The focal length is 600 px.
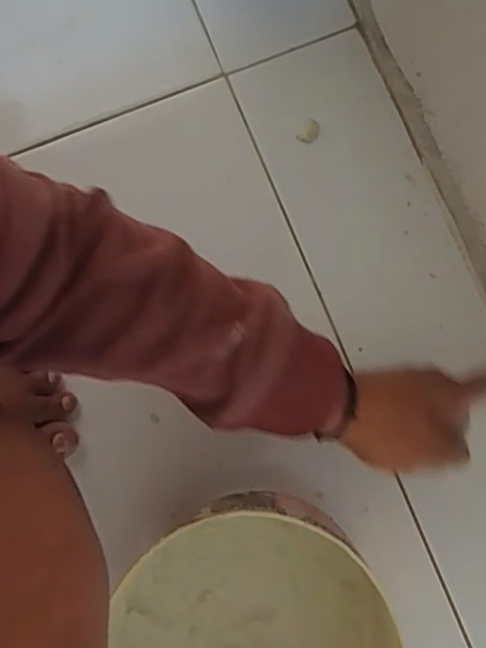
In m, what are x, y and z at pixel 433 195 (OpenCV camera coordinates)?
(0.151, -0.103, 0.457)

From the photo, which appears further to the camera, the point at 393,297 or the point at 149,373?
the point at 393,297

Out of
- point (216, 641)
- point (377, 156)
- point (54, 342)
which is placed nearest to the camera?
point (54, 342)

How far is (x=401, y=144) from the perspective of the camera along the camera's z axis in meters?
0.461

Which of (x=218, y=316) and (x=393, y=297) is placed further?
(x=393, y=297)

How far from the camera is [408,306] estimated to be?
18.07 inches

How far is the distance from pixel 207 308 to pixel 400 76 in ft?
0.832

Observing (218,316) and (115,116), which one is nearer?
(218,316)

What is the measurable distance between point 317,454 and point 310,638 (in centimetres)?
11.8

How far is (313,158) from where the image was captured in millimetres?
473

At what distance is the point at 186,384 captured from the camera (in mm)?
342

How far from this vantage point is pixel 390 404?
37.1 cm

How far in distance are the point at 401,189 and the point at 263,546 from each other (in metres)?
0.285

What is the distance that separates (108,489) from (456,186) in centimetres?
33.1

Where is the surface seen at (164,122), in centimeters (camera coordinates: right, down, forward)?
(-6.4, -16.8, 48.5)

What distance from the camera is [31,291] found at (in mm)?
260

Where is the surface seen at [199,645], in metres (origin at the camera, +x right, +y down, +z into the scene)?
(-0.027, 0.206, 0.421)

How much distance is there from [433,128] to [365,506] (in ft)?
0.917

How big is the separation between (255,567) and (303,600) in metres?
0.039

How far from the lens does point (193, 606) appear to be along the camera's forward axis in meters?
0.425

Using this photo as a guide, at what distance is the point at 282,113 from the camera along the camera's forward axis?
476 millimetres

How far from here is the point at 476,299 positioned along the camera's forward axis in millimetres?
449

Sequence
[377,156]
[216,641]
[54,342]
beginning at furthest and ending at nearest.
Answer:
[377,156] → [216,641] → [54,342]
